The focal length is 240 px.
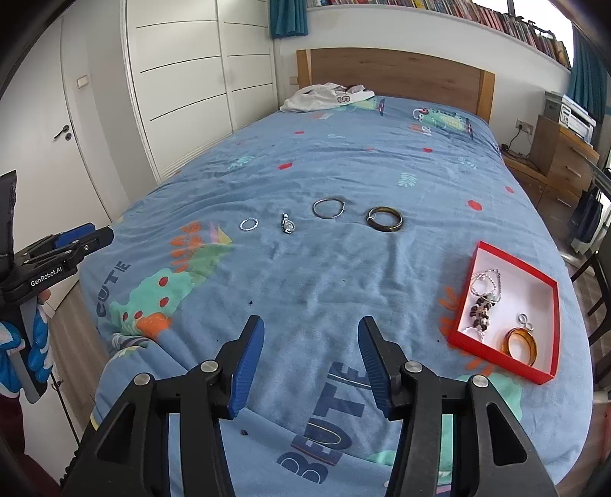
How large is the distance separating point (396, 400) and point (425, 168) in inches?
29.48

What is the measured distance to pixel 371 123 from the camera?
3.351 ft

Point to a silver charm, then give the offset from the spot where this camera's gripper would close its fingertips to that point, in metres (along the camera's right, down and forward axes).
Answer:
[287, 224], offset (-0.048, -0.110, 0.338)

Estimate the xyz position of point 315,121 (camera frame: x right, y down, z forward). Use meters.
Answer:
(0.024, -0.718, 1.063)

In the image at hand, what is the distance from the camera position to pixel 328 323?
317 mm

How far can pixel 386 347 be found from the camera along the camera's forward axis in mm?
85

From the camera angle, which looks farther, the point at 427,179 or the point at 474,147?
the point at 474,147

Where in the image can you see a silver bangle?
[329, 208]

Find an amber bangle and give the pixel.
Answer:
(521,345)

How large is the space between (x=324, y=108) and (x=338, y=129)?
48.1 centimetres

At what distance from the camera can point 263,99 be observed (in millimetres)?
1652

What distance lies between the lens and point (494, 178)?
64.1 cm

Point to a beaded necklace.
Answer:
(482,302)

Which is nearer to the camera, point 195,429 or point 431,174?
point 195,429

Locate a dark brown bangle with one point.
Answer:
(384, 219)

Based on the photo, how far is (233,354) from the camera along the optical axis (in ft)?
0.264

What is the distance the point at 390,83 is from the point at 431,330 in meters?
1.808

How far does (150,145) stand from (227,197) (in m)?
0.858

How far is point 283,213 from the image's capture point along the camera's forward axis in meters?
0.489

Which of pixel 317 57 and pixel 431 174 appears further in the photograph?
pixel 317 57

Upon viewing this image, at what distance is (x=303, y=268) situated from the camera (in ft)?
1.274

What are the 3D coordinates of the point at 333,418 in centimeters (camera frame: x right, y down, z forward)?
(2.7, 18.7, 23.4)

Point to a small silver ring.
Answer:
[249,224]
